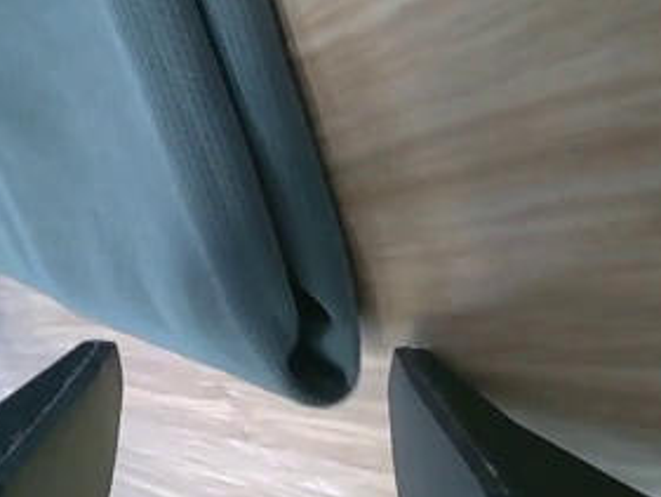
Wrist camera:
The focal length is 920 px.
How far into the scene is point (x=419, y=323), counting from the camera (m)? 0.147 m
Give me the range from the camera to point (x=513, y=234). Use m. 0.121 m
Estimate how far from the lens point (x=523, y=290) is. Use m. 0.125 m
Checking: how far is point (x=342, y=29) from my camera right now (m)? 0.128 m
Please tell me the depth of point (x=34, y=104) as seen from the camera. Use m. 0.180 m
